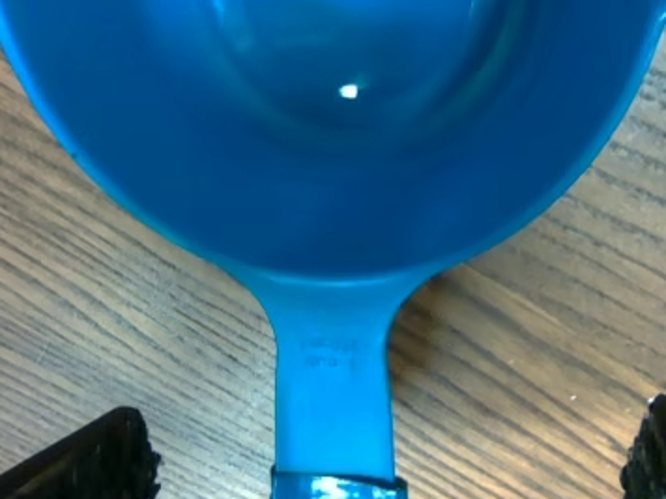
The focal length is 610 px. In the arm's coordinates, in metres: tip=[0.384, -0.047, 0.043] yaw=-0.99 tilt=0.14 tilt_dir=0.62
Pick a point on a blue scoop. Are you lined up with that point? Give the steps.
Blue scoop: pixel (332, 68)
Spot straight below the gripper: (396, 431)
Error right in the image ≈ -0.014 m
Error up in the image ≈ 0.053 m
Image right, in the arm's axes = (cos(yaw), sin(yaw)) = (cos(-0.99), sin(-0.99)) = (0.549, -0.836)
Image up, in the arm's axes = (-sin(yaw), cos(yaw)) = (0.836, 0.549)
Move = error right × image right + error up × image up = -0.014 × (0.549, -0.836) + 0.053 × (0.836, 0.549) = (0.037, 0.041) m
Target = tip + move = (0.384, -0.047) + (0.037, 0.041) = (0.421, -0.006) m
Length of the move = √(0.037² + 0.041²) = 0.055 m
Lined up (within 0.02 m)? 0.055 ≥ 0.02, so no
